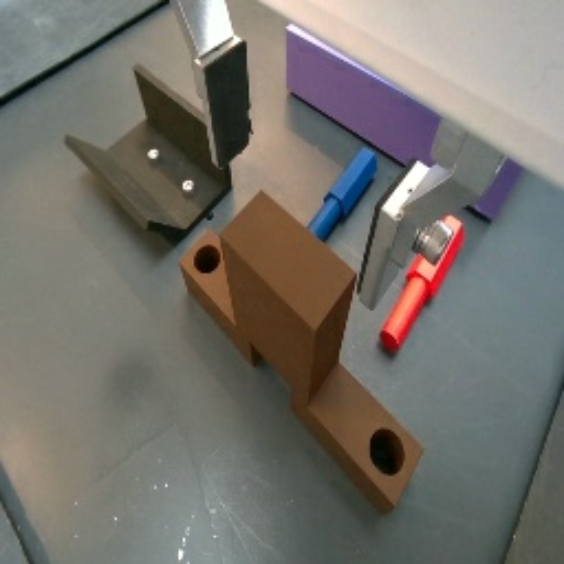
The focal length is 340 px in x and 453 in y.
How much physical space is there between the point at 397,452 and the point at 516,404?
0.314 feet

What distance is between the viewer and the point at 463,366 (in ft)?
0.780

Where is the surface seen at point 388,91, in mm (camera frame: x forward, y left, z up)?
(296, -98, 124)

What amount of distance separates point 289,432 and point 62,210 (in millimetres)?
252

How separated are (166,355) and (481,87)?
0.744ft

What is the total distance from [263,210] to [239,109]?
0.038 meters

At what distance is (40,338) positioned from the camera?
0.832 ft

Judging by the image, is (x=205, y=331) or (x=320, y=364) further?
(x=205, y=331)

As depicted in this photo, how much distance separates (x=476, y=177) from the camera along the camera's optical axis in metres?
0.086

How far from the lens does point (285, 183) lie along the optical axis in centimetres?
31.7

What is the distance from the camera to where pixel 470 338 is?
0.247 metres

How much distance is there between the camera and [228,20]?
13.3cm

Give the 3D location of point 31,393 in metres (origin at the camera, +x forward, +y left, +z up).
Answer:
(0.236, 0.169, -0.058)

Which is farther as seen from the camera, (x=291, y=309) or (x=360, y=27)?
(x=291, y=309)

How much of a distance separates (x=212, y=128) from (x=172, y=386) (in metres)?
0.144

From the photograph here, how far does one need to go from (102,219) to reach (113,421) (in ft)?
0.470

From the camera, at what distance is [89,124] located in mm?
361

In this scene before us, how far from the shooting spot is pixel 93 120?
14.36 inches

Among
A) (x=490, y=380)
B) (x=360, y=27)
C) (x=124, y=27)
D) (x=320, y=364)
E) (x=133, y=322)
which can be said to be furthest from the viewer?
(x=124, y=27)

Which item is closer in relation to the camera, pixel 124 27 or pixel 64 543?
pixel 64 543

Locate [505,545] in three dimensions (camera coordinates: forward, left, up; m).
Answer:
(0.192, -0.130, -0.112)

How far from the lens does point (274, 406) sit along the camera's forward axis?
229mm

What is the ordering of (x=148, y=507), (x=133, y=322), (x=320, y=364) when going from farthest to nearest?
(x=133, y=322), (x=148, y=507), (x=320, y=364)
